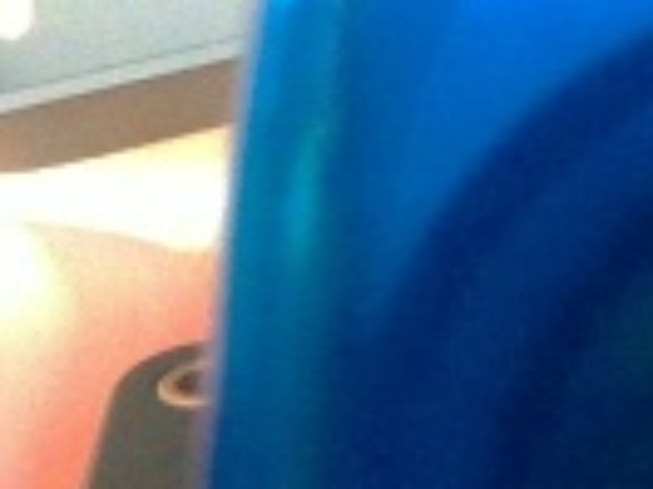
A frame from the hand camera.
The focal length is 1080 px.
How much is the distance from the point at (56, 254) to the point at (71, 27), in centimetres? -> Around 4.0 cm.
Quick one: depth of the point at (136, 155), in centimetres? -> The camera is 19.9 cm from the point at (136, 155).
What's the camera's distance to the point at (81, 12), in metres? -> I'd estimate 0.201 m.
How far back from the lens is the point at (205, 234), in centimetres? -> Close to 19.6 cm.
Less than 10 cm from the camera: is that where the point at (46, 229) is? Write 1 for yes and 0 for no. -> 0
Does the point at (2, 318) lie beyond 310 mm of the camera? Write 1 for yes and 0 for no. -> 0
